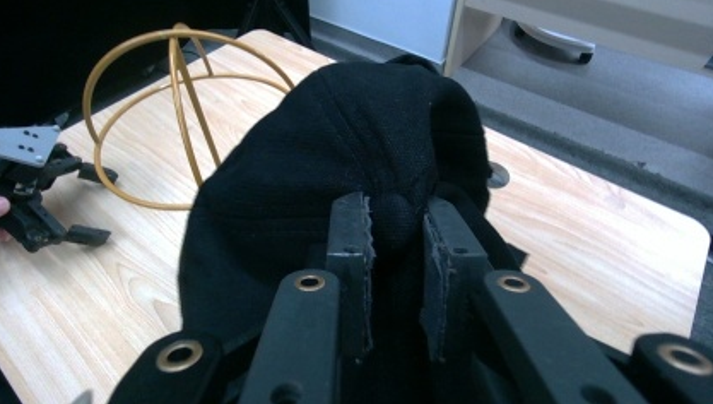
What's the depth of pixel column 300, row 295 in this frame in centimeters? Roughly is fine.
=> 7 cm, roughly.
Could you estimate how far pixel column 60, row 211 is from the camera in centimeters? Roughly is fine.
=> I'd say 47 cm.
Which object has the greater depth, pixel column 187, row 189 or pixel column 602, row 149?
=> pixel column 602, row 149
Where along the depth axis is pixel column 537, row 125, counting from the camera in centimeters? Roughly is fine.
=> It's roughly 145 cm from the lens.
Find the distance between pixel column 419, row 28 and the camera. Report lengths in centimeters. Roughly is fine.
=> About 155 cm.
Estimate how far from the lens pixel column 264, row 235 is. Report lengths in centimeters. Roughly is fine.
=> Approximately 12 cm.
